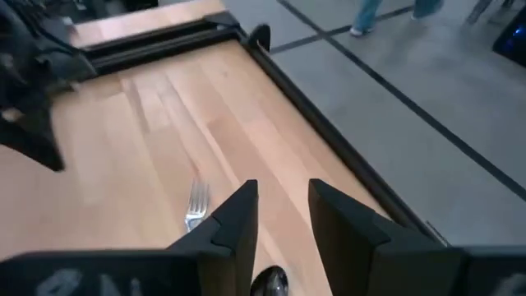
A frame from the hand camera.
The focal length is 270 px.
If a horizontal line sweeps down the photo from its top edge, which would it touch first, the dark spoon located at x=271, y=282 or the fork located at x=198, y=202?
the fork
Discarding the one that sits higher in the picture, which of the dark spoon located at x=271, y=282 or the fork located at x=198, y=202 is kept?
the dark spoon
